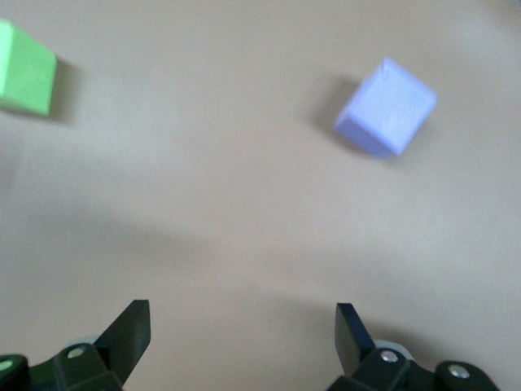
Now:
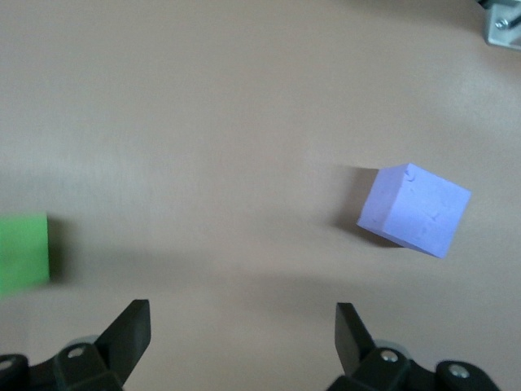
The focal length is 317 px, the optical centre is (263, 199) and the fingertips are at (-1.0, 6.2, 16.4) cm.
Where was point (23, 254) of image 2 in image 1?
[28, 73]
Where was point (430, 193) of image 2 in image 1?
[400, 89]
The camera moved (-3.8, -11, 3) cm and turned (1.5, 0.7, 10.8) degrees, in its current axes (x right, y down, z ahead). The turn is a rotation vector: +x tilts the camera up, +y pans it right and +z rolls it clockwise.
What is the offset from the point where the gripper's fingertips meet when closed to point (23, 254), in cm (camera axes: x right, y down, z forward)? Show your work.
Same point in image 1: (28, 73)
Lens distortion: small
Corrected for the turn = (28, 73) rotated by (-1.5, -0.7, -10.8) degrees = (5, 128)
Disparity in y = 128 - 254 = -126 px
Pixels from centre = 128 - 199 = -71 px
Depth = (focal length * move down - pixels from centre * move ahead) / disparity = (317 * (-11) - (-71) * 3) / (-126) = (-3487 - (-213)) / (-126) = -3274 / (-126) = 26.0 cm
Right of the camera ~ -20.0 cm
Down from the camera ~ 4.6 cm
Offset = (right, down, depth) - fingertips = (-20.0, 4.6, 26.0) - (-1.0, 6.2, 16.4) = (-19.0, -1.6, 9.6) cm
Would closing now pinch that exact spot? no
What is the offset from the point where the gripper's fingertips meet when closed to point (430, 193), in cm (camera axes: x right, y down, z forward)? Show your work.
Same point in image 1: (400, 89)
Lens distortion: small
Corrected for the turn = (400, 89) rotated by (-1.5, -0.7, -10.8) degrees = (372, 76)
Disparity in y = 76 - 193 = -117 px
Pixels from centre = 76 - 199 = -123 px
Depth = (focal length * move down - pixels from centre * move ahead) / disparity = (317 * (-11) - (-123) * 3) / (-117) = (-3487 - (-369)) / (-117) = -3118 / (-117) = 26.6 cm
Right of the camera = (x - centre x) * depth / focal length = (430 - 263) * 26.6 / 317 = 14.0 cm
Down from the camera = (y - centre y) * depth / focal length = (193 - 199) * 26.6 / 317 = -0.5 cm
Offset = (right, down, depth) - fingertips = (14.0, -0.5, 26.6) - (-1.0, 6.2, 16.4) = (15.0, -6.7, 10.2) cm
Would closing now pinch that exact spot? no
